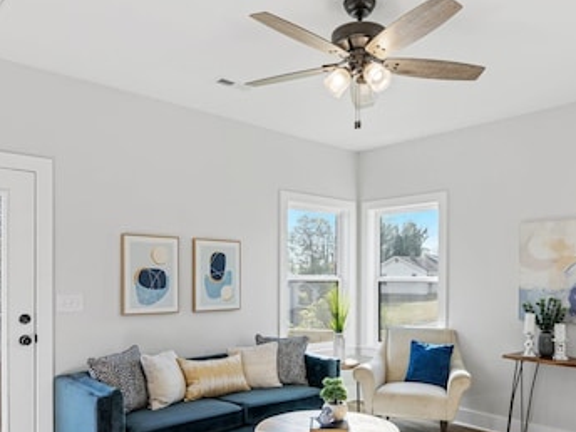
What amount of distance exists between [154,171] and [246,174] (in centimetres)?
87

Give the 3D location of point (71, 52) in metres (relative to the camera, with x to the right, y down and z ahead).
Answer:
(-1.29, -0.96, 3.36)

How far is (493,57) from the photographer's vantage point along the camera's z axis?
3.24 m

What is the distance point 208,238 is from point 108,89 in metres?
1.31

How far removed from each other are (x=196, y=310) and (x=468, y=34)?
276cm

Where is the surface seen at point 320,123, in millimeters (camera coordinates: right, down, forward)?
(294, -788, 4654)

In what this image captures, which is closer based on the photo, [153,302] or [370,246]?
[153,302]

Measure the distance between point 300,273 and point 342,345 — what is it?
822 mm

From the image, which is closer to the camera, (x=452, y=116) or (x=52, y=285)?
(x=52, y=285)

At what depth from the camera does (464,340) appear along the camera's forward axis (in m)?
4.50

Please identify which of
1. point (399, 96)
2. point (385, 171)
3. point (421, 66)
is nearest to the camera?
point (421, 66)

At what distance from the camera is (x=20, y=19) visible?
2.96m

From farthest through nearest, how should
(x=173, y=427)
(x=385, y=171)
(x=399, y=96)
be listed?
(x=385, y=171) → (x=399, y=96) → (x=173, y=427)

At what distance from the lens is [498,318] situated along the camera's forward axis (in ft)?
14.0

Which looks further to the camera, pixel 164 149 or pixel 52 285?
pixel 164 149

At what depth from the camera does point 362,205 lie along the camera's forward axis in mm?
5560

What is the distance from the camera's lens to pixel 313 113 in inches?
173

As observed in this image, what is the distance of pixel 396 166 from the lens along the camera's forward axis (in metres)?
5.26

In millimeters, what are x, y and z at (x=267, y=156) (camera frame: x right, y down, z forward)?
(-177, -522, 4871)

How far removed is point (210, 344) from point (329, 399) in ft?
5.48

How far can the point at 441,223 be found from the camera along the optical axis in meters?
4.79

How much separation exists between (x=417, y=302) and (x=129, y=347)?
2719 mm

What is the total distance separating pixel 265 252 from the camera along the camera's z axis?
477 cm
